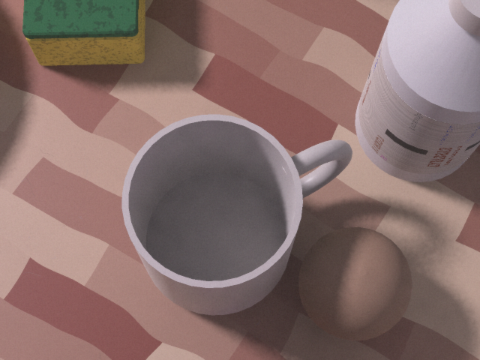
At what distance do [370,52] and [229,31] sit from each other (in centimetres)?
8.5

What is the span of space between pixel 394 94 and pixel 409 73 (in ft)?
0.068

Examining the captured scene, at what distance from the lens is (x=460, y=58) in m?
0.347

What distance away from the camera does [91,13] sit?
44.4cm

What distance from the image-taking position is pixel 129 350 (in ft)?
1.410

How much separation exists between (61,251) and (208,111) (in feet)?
0.375

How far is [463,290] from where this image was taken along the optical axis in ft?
1.446

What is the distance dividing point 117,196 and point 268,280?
111mm

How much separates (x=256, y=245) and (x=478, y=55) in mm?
160

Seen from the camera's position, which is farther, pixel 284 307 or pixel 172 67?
pixel 172 67

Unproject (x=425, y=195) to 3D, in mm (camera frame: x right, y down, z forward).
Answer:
(104, 9, 457)

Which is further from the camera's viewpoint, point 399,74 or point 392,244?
point 392,244

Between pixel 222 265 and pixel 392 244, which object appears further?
pixel 222 265

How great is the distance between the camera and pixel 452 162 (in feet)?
1.417

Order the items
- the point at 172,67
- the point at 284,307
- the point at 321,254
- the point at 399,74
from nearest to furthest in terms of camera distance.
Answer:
the point at 399,74, the point at 321,254, the point at 284,307, the point at 172,67

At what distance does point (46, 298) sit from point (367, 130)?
0.638 feet

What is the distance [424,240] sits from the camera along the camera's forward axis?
0.449 metres

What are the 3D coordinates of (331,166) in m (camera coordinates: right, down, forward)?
(0.047, -0.007, 0.421)

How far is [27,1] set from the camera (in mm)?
446

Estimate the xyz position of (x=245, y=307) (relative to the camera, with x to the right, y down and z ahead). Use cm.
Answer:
(0.3, 6.8, 43.3)

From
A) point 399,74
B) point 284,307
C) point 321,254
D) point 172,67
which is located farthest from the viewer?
point 172,67

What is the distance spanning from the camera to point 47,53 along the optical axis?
46.2 centimetres

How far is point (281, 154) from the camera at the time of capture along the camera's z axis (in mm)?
376
